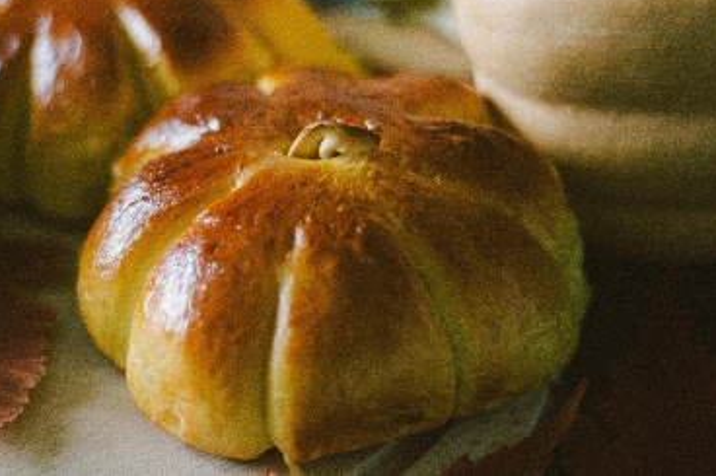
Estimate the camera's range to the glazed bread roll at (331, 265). 25.3 centimeters.
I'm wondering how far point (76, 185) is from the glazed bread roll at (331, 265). 10.2 centimeters.
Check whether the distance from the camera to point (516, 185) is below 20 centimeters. No.
